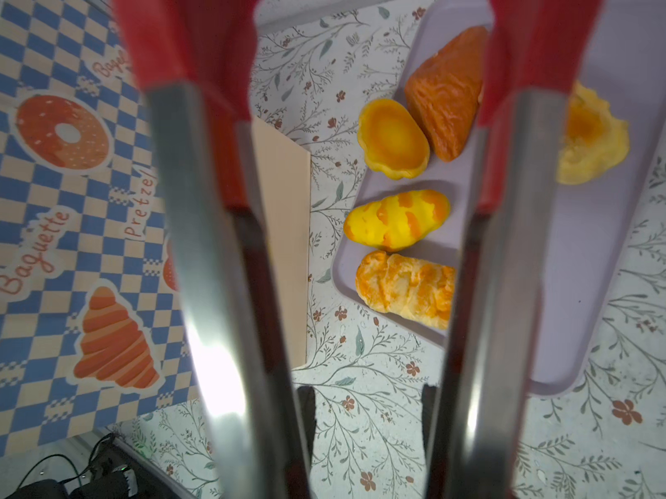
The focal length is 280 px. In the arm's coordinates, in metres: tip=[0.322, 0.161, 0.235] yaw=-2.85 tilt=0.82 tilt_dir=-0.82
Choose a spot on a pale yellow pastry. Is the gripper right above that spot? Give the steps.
Pale yellow pastry: at (406, 286)
Where the gripper would land: (458, 344)
Offset right in the image ≈ -0.038 m
Offset up in the image ≈ 0.053 m
Image right, in the arm's axes = (cos(yaw), sin(yaw)) = (cos(-2.85), sin(-2.85)) = (-0.958, -0.287)
Image up, in the arm's axes = (-sin(yaw), cos(yaw)) = (0.287, -0.958)
Move = offset right × image right + offset up × image up = -0.038 × (-0.958, -0.287) + 0.053 × (0.287, -0.958) = (0.052, -0.040) m
New position = tip + move = (0.322, 0.161) + (0.052, -0.040) = (0.374, 0.121) m
Distance to move = √(0.052² + (-0.040)²) = 0.066 m
Lined up (within 0.02 m)? 0.066 ≥ 0.02, so no
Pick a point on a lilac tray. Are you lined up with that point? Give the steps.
Lilac tray: at (639, 44)
Where the gripper would land: (458, 344)
Offset right in the image ≈ 0.191 m
Offset up in the image ≈ 0.263 m
Image right, in the arm's axes = (cos(yaw), sin(yaw)) = (cos(-2.85), sin(-2.85)) = (-0.958, -0.287)
Image up, in the arm's axes = (-sin(yaw), cos(yaw)) = (0.287, -0.958)
Move = offset right × image right + offset up × image up = 0.191 × (-0.958, -0.287) + 0.263 × (0.287, -0.958) = (-0.107, -0.307) m
New position = tip + move = (0.322, 0.161) + (-0.107, -0.307) = (0.215, -0.146) m
Distance to move = √((-0.107)² + (-0.307)²) = 0.325 m
Lined up (within 0.02 m)? 0.325 ≥ 0.02, so no
